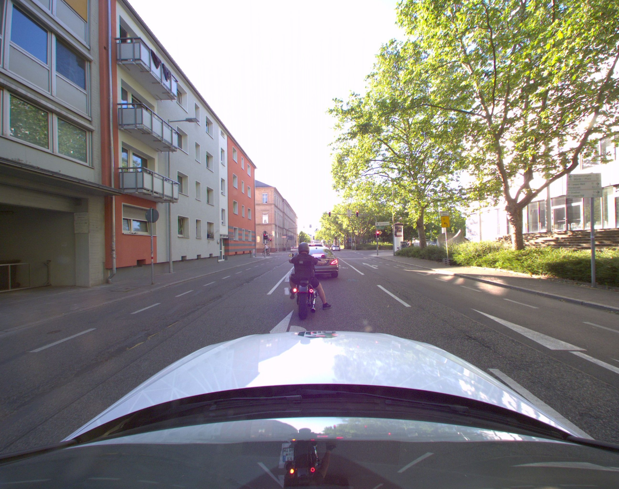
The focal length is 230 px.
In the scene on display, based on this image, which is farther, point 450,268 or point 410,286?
point 450,268

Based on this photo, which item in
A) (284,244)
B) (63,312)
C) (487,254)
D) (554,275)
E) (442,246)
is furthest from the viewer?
(284,244)

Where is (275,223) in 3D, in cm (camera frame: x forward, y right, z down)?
(5109, -844, -420)

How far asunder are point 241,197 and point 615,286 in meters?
26.7

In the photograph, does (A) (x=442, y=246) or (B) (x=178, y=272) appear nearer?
(B) (x=178, y=272)

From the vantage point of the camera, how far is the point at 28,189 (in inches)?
293

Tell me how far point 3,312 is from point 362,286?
32.0 feet

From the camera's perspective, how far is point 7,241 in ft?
29.9

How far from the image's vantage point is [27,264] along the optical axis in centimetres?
889

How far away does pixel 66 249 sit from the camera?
9.05m

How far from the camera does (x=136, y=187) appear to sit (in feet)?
32.6

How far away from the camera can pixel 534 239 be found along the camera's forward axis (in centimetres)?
1764

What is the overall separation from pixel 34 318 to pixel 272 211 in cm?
4400

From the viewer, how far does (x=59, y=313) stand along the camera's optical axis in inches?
229

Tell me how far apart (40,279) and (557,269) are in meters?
19.7

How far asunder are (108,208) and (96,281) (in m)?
2.92

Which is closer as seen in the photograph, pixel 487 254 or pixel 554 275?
pixel 554 275

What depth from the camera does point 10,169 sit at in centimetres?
603

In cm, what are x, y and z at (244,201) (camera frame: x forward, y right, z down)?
(2746, -816, -491)

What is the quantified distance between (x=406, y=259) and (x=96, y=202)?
2018 cm

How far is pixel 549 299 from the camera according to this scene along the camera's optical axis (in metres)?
6.45

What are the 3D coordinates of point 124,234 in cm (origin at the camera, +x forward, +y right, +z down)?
(1022, -836, -40)

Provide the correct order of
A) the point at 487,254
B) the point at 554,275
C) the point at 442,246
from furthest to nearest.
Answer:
the point at 442,246, the point at 487,254, the point at 554,275
